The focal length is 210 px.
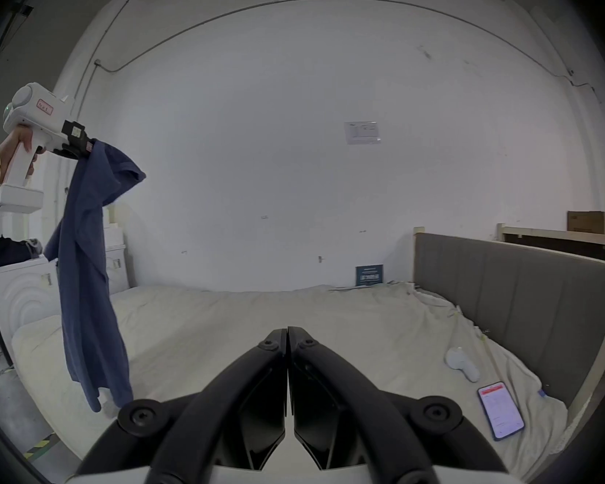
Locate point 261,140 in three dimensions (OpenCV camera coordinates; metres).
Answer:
(-0.267, -0.672, 1.244)

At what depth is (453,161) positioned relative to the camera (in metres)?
1.123

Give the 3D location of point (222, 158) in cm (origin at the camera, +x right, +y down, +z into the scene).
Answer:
(-54.1, -57.1, 127.7)

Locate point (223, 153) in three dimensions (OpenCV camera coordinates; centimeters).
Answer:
(-53.8, -61.1, 127.4)

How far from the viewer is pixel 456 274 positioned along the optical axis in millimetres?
667

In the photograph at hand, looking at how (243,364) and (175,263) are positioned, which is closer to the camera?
(243,364)

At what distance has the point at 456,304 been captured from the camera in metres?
0.645

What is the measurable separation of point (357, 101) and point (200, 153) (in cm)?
116.0

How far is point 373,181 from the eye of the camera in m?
1.206

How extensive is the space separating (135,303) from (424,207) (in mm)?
1875

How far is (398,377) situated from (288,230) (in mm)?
1012

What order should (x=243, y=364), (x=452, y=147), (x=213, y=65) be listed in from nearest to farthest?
(x=243, y=364) < (x=452, y=147) < (x=213, y=65)

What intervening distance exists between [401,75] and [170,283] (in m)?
2.366

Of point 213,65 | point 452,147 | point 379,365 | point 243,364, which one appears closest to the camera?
point 243,364

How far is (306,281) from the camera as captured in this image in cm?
129.0

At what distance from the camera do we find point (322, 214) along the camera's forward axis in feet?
4.110

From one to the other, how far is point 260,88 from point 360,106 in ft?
2.352

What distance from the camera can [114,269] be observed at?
1.163m

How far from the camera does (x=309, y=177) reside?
124.0cm

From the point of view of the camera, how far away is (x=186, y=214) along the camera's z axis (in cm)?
133.6

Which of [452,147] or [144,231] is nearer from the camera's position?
[452,147]

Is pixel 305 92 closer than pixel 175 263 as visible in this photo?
Yes

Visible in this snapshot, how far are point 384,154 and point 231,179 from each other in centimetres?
100.7
